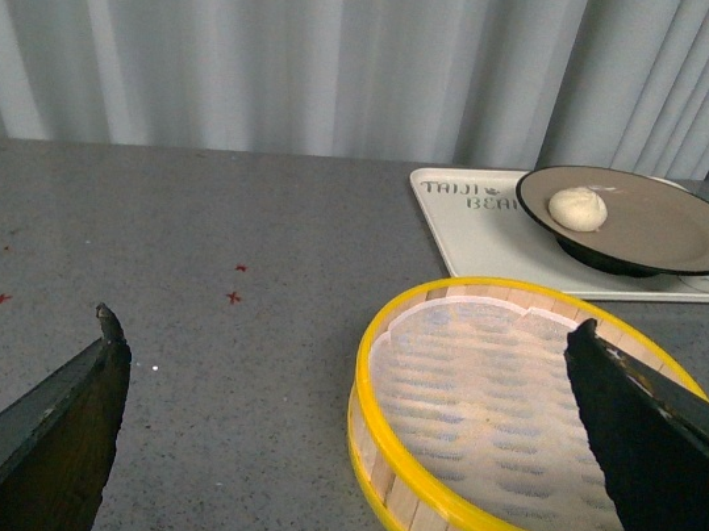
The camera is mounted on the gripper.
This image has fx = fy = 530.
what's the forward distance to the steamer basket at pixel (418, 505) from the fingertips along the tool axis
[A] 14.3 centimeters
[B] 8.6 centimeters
B
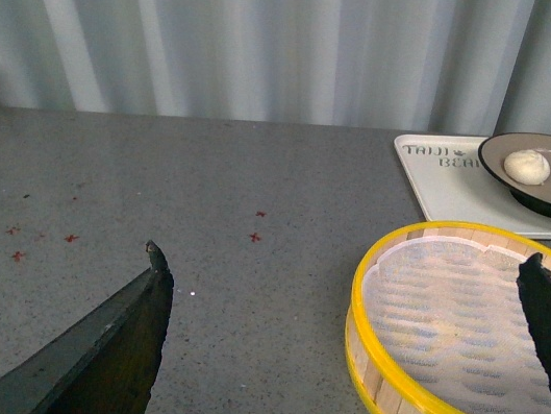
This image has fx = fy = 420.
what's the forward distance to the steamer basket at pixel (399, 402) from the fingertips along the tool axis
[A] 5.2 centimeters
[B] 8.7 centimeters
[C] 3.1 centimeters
B
